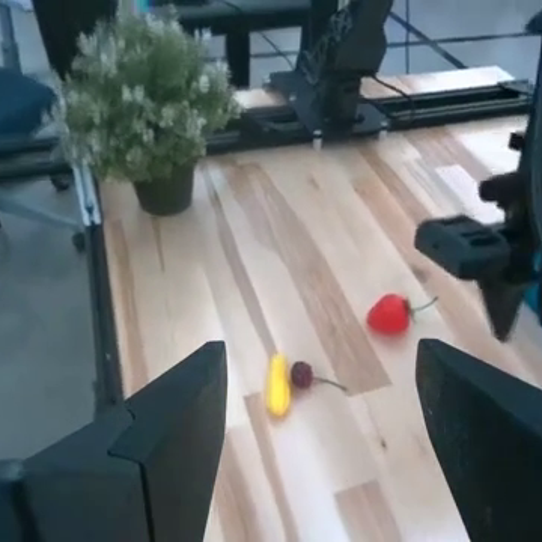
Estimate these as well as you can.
From the viewpoint of this photo, the leafy green plant @ (146, 98) is 0.45 m away.
For the arm to point straight at the leafy green plant @ (146, 98), its up/down shift in the gripper's own frame is 0.05 m up.
Seen from the wrist camera, the leafy green plant @ (146, 98) is offset from the fingertips by 0.13 m to the left.
